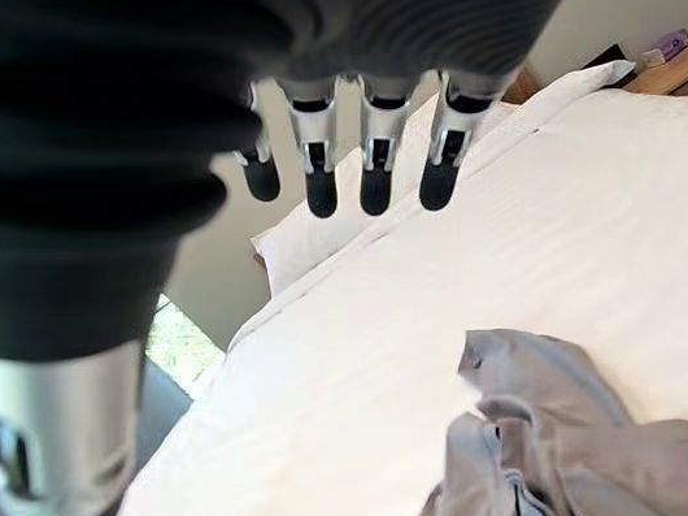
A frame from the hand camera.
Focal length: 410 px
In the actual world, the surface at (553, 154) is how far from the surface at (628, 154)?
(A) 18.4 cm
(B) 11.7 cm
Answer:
(A)
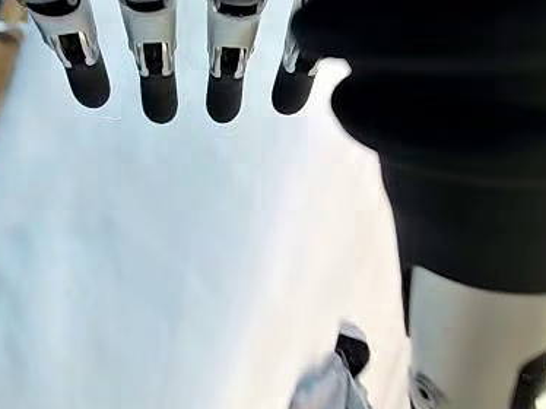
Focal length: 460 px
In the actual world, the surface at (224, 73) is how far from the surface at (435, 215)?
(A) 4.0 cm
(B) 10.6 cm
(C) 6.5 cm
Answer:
(B)
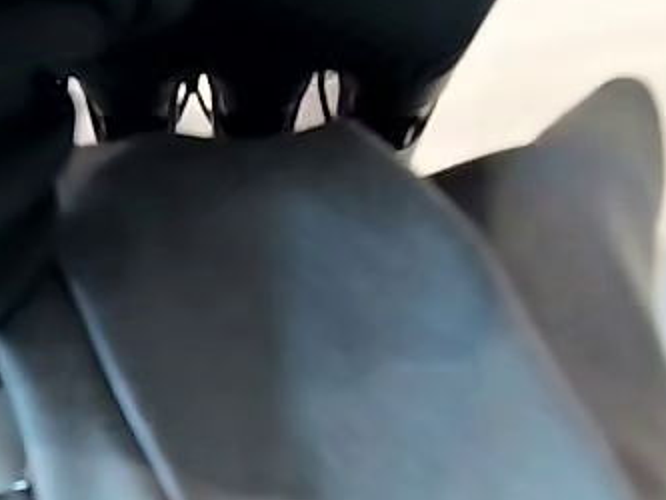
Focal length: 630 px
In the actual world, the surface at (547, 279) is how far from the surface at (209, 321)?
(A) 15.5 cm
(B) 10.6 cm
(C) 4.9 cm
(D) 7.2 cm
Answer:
(C)
